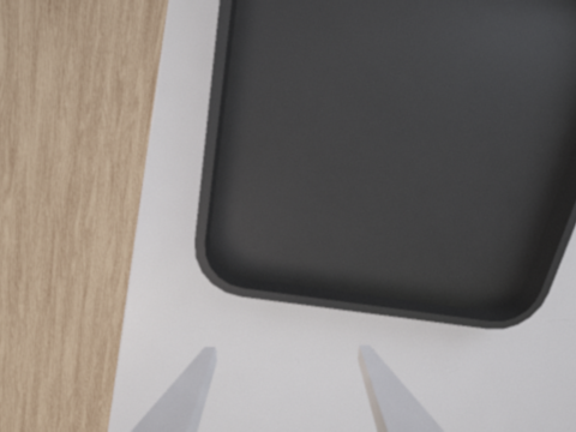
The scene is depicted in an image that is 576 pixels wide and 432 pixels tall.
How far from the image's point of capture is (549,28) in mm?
188

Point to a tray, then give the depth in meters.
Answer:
(408, 149), 0.204 meters

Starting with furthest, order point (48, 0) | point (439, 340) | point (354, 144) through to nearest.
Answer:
point (48, 0) > point (439, 340) > point (354, 144)

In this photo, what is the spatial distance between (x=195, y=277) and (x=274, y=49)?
0.529 feet

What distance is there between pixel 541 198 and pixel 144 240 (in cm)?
28.2

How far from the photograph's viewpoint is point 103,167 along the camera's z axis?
2.707 feet

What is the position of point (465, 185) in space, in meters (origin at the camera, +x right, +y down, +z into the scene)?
(0.123, -0.021, 0.211)

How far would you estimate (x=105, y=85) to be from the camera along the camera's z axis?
0.779 meters

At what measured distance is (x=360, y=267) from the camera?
0.223 meters

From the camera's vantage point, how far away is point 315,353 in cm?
24.3

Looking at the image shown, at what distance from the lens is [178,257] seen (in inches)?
8.72

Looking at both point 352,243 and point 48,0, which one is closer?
point 352,243

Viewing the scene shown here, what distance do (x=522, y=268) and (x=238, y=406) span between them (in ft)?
0.810

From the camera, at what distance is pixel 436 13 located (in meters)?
0.185

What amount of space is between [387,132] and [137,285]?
20.4cm

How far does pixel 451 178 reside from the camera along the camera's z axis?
209 mm

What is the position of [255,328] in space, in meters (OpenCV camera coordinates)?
(-0.025, 0.086, 0.236)
